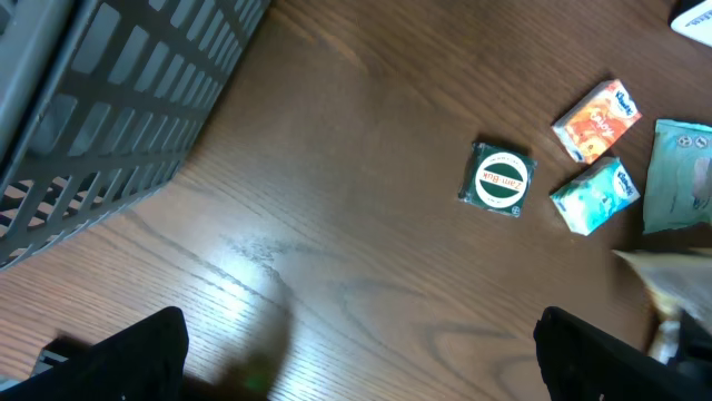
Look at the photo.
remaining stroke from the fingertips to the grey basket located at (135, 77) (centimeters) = 11.1
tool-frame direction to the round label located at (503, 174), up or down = down
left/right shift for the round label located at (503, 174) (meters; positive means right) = 0.146
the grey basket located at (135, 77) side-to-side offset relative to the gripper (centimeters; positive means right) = -10.8
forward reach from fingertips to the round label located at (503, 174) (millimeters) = 268
